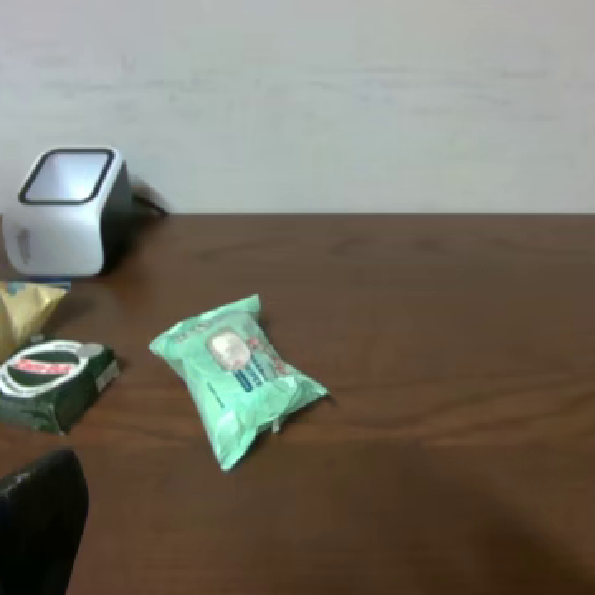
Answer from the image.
**Approaching the small dark green packet at 38,390 to sweep it apart from the mint-green packet at 247,387: come at it from the left or right, in camera terms?**
right

**Is it accurate to tell a viewer of this photo that the mint-green packet at 247,387 sits on the right side of the white barcode scanner?**
yes

**Which would take less wrapping paper to cover completely, the white barcode scanner or the small dark green packet at 38,390?**
the small dark green packet

**If the screen darkens row by row starting at the top, which of the white barcode scanner or the small dark green packet at 38,390 goes dark first?**
the white barcode scanner

**When grasped by the same hand, would the small dark green packet at 38,390 stick out further from the fingers than the white barcode scanner?**
no

**Someone ordered these by distance from the lens, farthest first: the mint-green packet at 247,387, then the white barcode scanner. Is that wrong or correct?**
wrong

